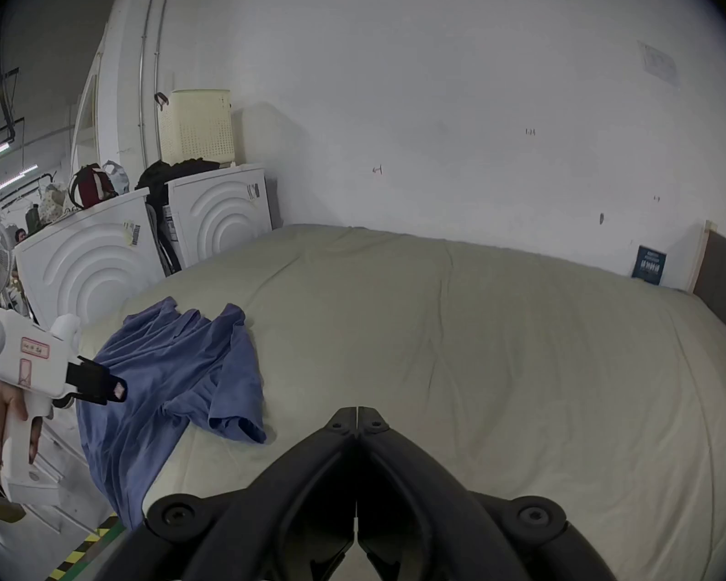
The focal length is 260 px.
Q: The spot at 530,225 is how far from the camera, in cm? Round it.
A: 89 centimetres
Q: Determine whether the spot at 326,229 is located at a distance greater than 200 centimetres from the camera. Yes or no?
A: no
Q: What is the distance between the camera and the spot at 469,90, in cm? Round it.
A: 76 centimetres
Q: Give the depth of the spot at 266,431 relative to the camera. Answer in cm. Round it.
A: 28 centimetres
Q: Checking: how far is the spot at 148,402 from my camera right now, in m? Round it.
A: 0.27 metres
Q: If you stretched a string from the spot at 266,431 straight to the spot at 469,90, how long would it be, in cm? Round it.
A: 120 centimetres
